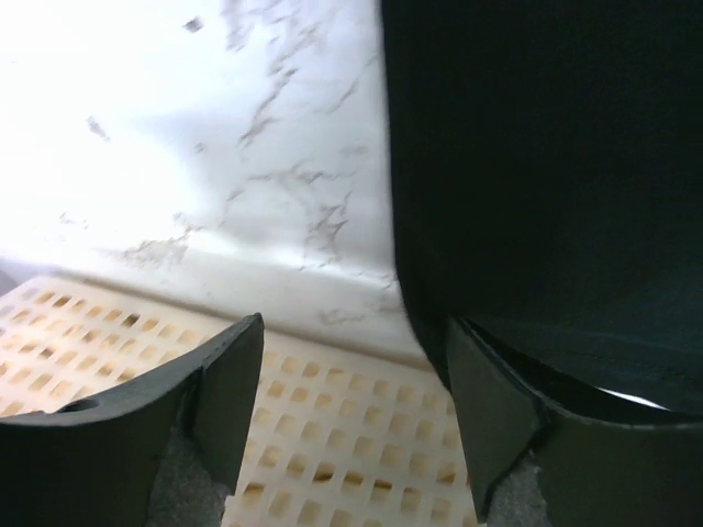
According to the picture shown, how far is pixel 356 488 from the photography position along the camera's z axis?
0.148 meters

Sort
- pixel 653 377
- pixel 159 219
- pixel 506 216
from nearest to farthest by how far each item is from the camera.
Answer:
pixel 506 216 < pixel 653 377 < pixel 159 219

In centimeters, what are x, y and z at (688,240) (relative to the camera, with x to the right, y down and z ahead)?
(7.8, -0.6, 10.1)

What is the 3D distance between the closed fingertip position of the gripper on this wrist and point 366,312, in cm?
3.2

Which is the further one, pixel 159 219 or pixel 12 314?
pixel 12 314

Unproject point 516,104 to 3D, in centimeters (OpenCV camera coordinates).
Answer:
(3.3, -3.3, 8.9)

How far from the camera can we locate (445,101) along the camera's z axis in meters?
0.094

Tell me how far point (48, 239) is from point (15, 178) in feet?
0.150

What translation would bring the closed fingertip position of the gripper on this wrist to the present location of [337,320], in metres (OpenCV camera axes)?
(-0.007, 0.006, 0.044)

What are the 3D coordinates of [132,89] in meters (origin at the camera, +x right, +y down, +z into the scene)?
(-0.063, -0.049, 0.120)

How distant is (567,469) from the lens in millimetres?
62

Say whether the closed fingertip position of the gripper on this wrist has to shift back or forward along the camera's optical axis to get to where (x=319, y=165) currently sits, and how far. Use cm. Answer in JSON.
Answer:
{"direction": "back", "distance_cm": 2.7}

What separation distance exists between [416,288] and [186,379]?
8.5 centimetres

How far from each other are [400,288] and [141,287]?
144 millimetres

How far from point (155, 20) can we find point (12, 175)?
0.120m

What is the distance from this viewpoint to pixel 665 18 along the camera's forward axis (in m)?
0.073

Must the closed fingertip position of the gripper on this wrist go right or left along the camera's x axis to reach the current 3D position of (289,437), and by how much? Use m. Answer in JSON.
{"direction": "left", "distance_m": 0.024}

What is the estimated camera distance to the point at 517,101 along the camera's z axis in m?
0.088

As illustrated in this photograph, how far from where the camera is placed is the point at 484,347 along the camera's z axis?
0.349ft

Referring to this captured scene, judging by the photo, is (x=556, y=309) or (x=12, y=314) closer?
(x=556, y=309)

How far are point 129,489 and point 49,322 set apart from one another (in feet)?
0.597

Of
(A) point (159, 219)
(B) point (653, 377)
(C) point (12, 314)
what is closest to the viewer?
(B) point (653, 377)

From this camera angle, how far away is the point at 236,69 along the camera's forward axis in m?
0.105

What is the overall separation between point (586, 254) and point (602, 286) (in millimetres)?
13

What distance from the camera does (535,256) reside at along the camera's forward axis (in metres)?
0.116

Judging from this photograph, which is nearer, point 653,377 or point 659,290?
point 659,290

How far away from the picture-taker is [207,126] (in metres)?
0.123
